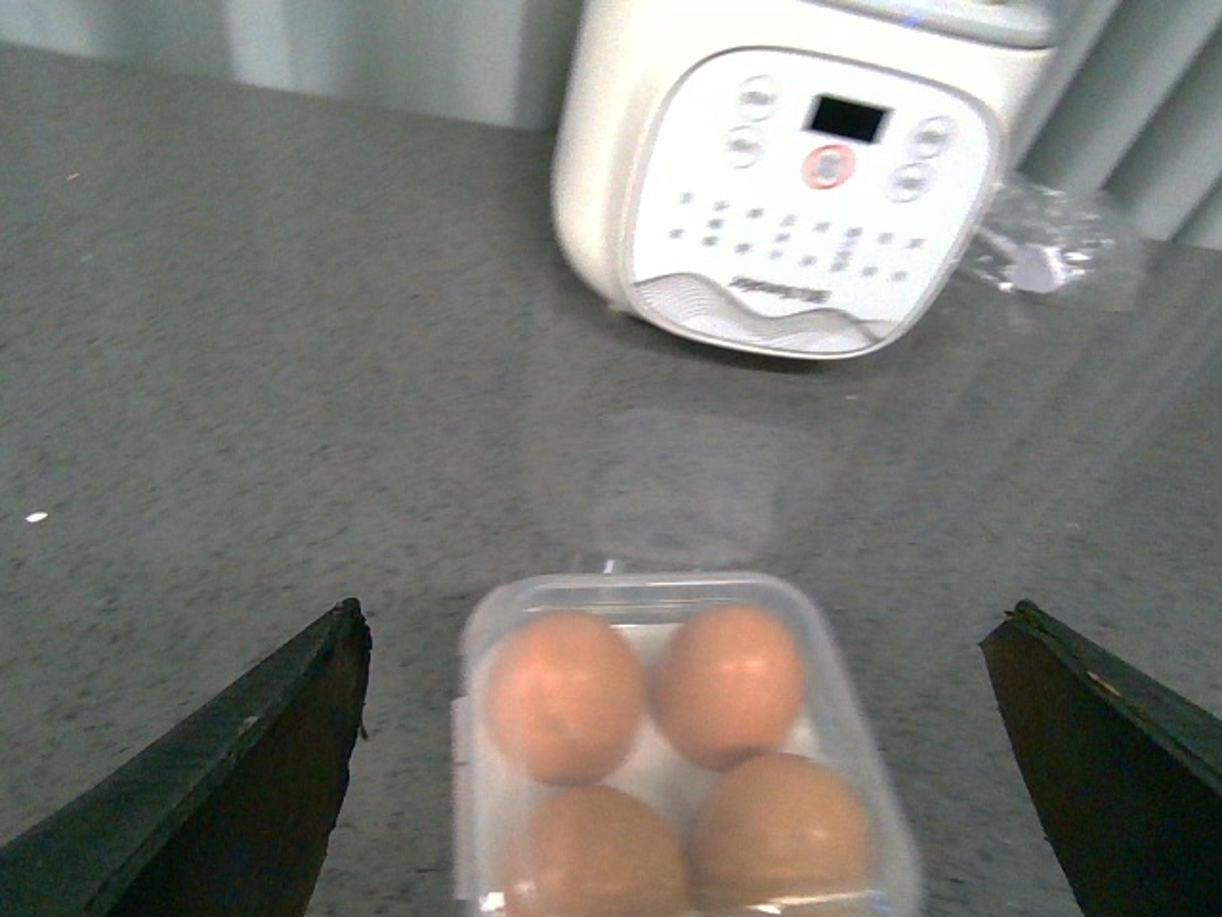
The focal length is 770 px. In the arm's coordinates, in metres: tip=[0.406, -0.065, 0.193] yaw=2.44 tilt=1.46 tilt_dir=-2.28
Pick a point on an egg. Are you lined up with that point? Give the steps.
Egg: pixel (732, 673)
Going straight down, the gripper lands at: (586, 903)
Offset right in the image ≈ 0.035 m
Offset up in the image ≈ 0.057 m
Image right, in the arm's axes = (cos(yaw), sin(yaw)) = (cos(2.44), sin(2.44)) = (-0.764, 0.645)
Image up, in the arm's axes = (-sin(yaw), cos(yaw)) = (-0.645, -0.764)
Move = offset right * image right + offset up * image up = 0.035 * (-0.764, 0.645) + 0.057 * (-0.645, -0.764) = (-0.064, -0.021) m
Goal = tip + move = (0.406, -0.065) + (-0.064, -0.021) = (0.342, -0.086) m
Distance to move = sqrt((-0.064)^2 + (-0.021)^2) = 0.067 m
Lined up (within 0.02 m)? 0.067 >= 0.02, so no
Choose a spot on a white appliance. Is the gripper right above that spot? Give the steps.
White appliance: pixel (778, 167)
Going straight down, the gripper lands at: (586, 903)
Offset right in the image ≈ 0.060 m
Offset up in the image ≈ 0.256 m
Image right, in the arm's axes = (cos(yaw), sin(yaw)) = (cos(2.44), sin(2.44)) = (-0.764, 0.645)
Image up, in the arm's axes = (-sin(yaw), cos(yaw)) = (-0.645, -0.764)
Move = offset right * image right + offset up * image up = 0.060 * (-0.764, 0.645) + 0.256 * (-0.645, -0.764) = (-0.211, -0.157) m
Goal = tip + move = (0.406, -0.065) + (-0.211, -0.157) = (0.195, -0.222) m
Distance to move = sqrt((-0.211)^2 + (-0.157)^2) = 0.263 m
Lined up (within 0.02 m)? 0.263 >= 0.02, so no
